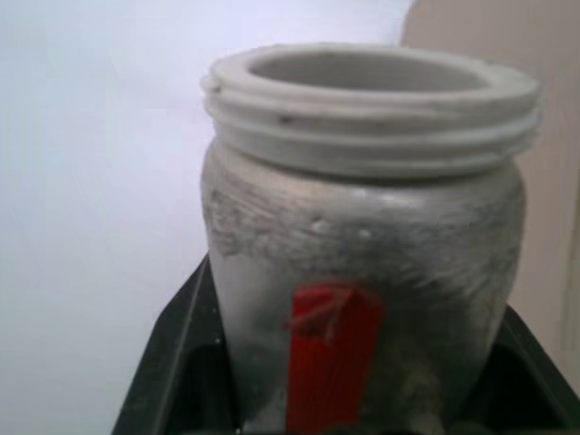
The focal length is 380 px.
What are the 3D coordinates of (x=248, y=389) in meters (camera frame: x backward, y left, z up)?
(-0.063, 0.007, -0.029)

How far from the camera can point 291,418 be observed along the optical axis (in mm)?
61

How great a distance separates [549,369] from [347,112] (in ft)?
0.176

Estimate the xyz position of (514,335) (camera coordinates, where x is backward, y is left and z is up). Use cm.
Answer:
(-6.5, -4.0, -2.1)

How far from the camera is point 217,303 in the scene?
0.068m

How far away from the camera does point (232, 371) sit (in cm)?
6.4

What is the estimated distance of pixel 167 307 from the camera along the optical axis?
0.068 m

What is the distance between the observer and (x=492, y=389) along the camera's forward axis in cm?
6.5

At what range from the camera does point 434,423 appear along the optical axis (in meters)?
0.062

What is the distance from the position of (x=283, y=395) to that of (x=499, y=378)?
3.8 cm

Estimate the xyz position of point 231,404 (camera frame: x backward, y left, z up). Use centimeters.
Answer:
(-6.3, 1.0, -3.2)

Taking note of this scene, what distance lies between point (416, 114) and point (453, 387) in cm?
4.5

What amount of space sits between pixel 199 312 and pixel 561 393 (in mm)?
60

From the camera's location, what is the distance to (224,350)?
6.2 cm

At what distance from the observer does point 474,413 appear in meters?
0.064

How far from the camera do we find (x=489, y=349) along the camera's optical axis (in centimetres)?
6.4
